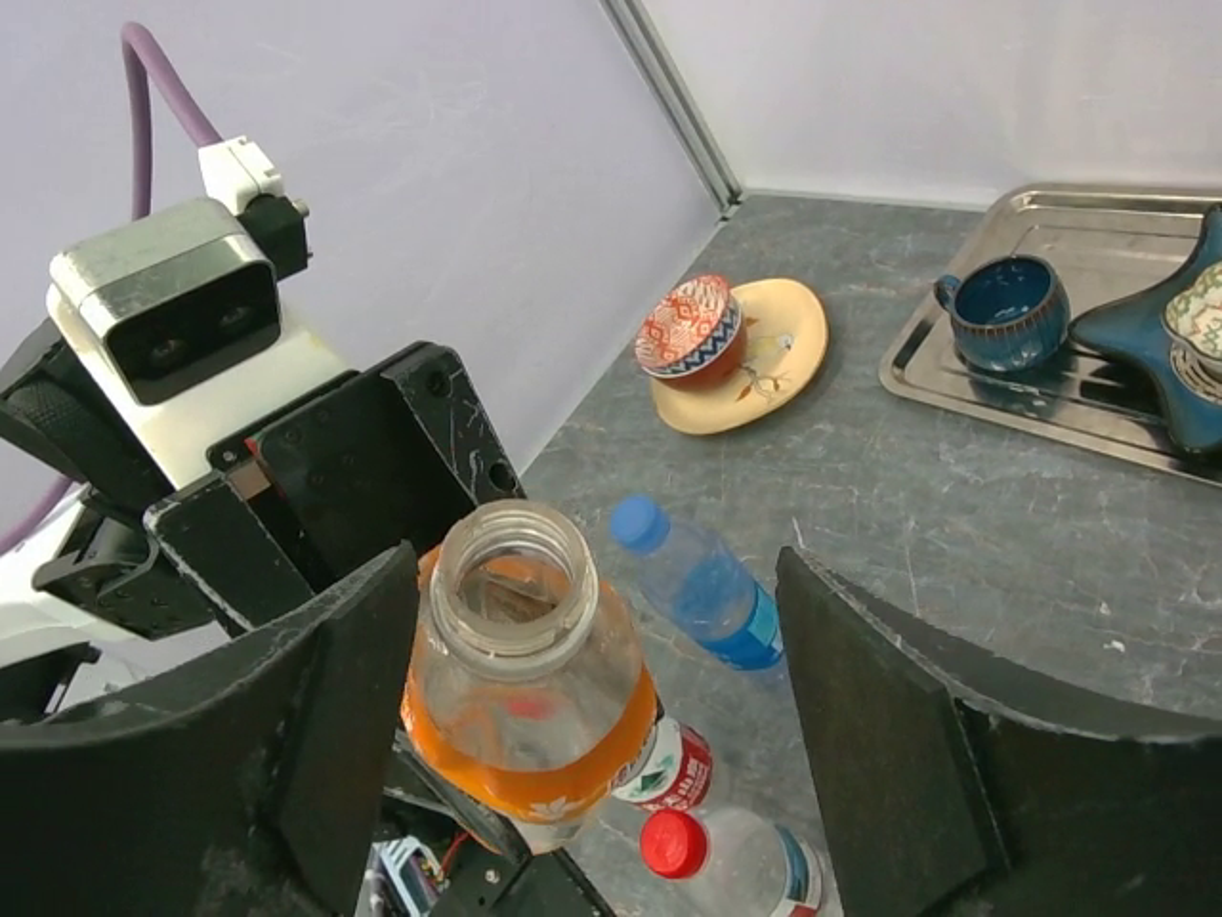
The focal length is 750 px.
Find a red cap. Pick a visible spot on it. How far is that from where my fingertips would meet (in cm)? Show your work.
Where the fingertips would meet: at (597, 564), depth: about 14.9 cm
Red cap: at (673, 835), depth: about 37.3 cm
Forward = object depth - fingertip depth = 37.3 - 14.9 = 22.4 cm
Right of the fingertips: about 3.5 cm
Down from the fingertips: about 16.8 cm
Straight-line distance = sqrt(forward^2 + right^2 + down^2) = sqrt(22.4^2 + 3.5^2 + 16.8^2) = 28.2 cm
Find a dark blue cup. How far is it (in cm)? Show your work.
Pixel: (1007, 310)
Opposite edges: (989, 261), (1023, 369)
Span in the image = sqrt((1023 - 989)^2 + (369 - 261)^2) = 113 px
Actual span: about 9.3 cm
Distance from the camera = focal length * actual span / span in the image = 750 * 9.3 / 113 = 61.7 cm
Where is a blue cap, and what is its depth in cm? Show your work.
Pixel: (638, 524)
Opposite edges: (619, 505), (660, 545)
Span in the image = sqrt((660 - 619)^2 + (545 - 505)^2) = 57 px
Actual span: about 3.5 cm
Distance from the camera = focal length * actual span / span in the image = 750 * 3.5 / 57 = 46.1 cm
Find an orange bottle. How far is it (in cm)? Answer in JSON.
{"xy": [527, 702], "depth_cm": 14.3}
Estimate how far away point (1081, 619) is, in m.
0.48
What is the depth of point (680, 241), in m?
1.02
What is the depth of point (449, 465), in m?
0.22
